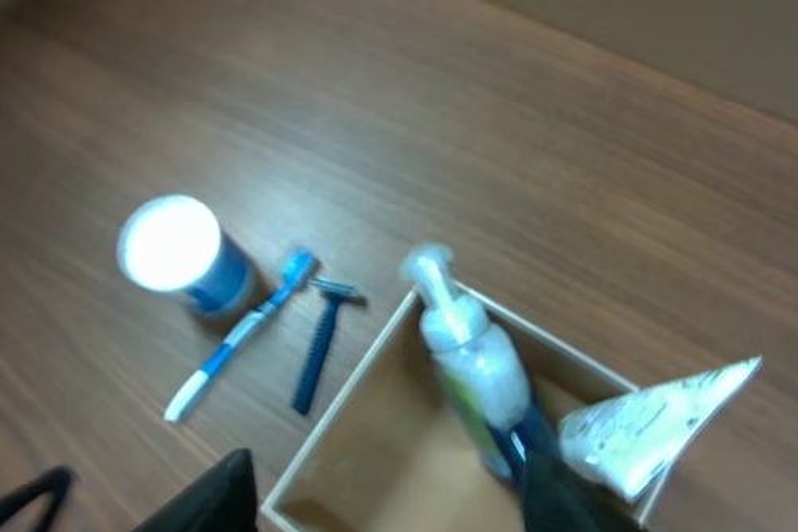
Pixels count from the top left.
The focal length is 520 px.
Would a 20 centimeters advance of the TCP along its approach vector fall short of the small white tube at pixel 625,437? Yes or no?

no

What is the projected distance from the fingertips to the blue toothbrush at pixel 300,268 along the approach direction? Answer in a sentence.

Depth-wise, along the approach, the blue toothbrush at pixel 300,268 lies in front of the fingers by 35.1 centimeters.

Please say whether the small white tube at pixel 625,437 lies to the right of the robot's hand. Yes or no?

yes

gripper to the blue toothbrush at pixel 300,268: go left or go right? Answer in a sentence.

For alignment with the blue toothbrush at pixel 300,268, the direction of travel is left.

